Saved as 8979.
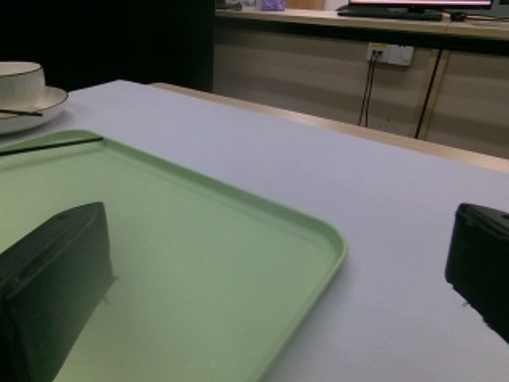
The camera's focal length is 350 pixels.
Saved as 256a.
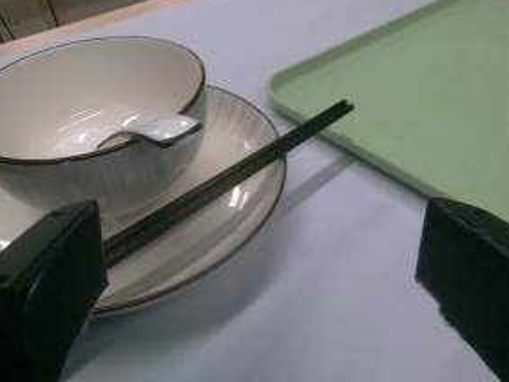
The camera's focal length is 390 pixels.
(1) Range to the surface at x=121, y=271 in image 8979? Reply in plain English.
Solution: Maybe 0.23 metres.
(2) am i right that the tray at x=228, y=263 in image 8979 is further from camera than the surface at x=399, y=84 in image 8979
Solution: No.
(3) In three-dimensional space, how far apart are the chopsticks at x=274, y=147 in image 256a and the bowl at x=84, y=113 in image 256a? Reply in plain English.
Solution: 0.11 metres
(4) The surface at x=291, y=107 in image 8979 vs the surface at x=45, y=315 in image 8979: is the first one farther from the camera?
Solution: Yes.
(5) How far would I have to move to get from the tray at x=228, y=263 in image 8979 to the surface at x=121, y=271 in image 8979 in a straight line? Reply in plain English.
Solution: Roughly 0.07 metres in a straight line.
